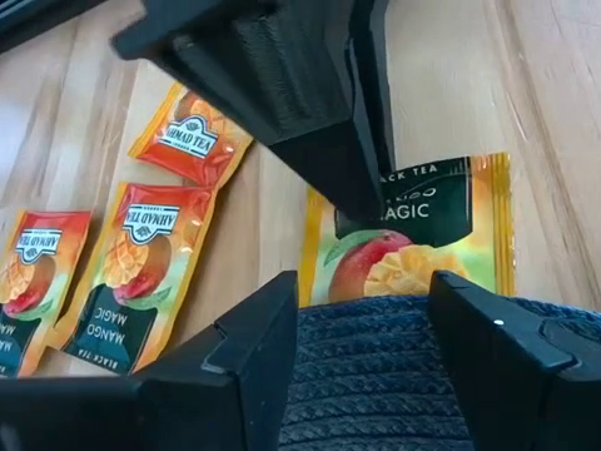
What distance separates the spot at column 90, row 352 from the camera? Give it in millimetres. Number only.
158

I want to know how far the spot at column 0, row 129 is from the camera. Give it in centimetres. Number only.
27.5

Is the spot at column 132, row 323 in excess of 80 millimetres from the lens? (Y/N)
Y

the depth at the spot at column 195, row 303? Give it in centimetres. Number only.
14.8

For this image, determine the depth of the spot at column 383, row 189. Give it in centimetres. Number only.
13.1

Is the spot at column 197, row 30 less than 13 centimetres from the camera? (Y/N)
Y

